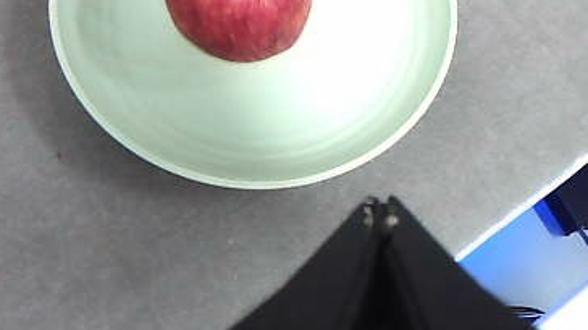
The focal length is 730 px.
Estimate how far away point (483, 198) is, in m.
0.367
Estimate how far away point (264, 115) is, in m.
0.361
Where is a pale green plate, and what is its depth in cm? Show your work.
Location: (298, 117)
Opposite edges: (50, 12), (456, 12)
Size in pixels = 456 − 50 = 406 px
True size ≈ 19.6 cm
Depth = focal length × true size / size in pixels = 730 × 19.6 / 406 = 35.2 cm
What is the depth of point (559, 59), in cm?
40.9
